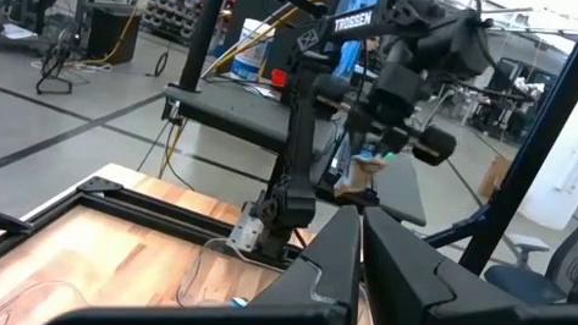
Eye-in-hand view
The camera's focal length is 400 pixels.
Compared with the point at column 75, row 32, is the point at column 273, row 273 closer to the camera?
a: Yes
b: No
=> a
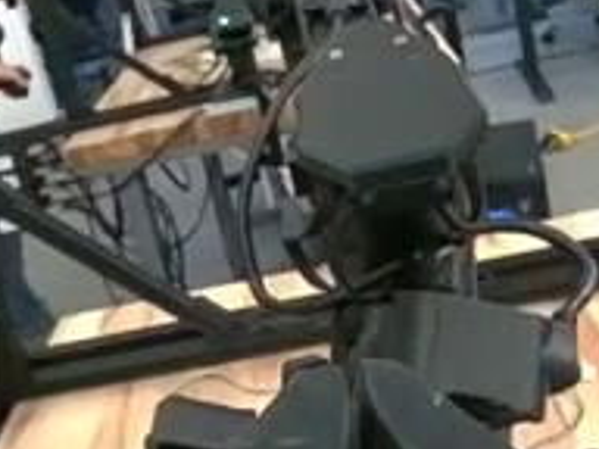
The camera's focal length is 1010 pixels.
Compared with the point at column 369, row 35, is the point at column 135, row 332 closer to the camera?
a: No
b: Yes
=> a
